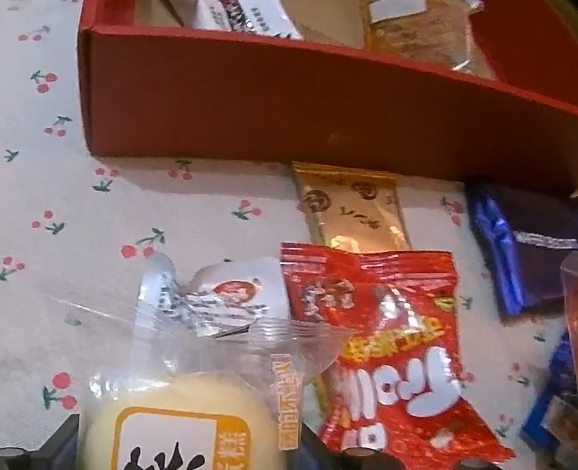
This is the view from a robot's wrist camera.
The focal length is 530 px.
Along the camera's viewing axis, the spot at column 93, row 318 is 0.178 metres out.
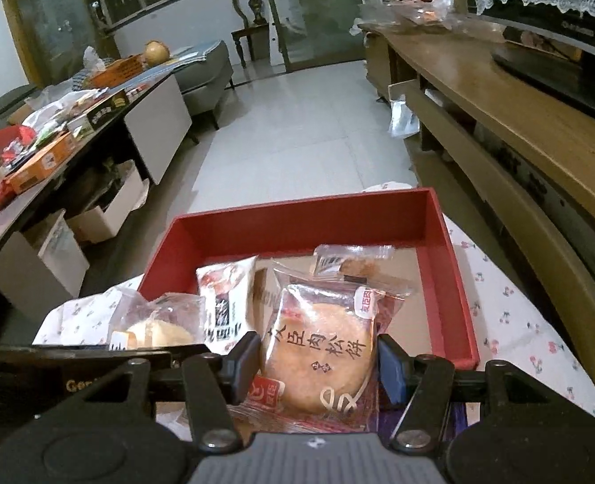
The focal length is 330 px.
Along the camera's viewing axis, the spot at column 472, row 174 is 0.433 metres out.
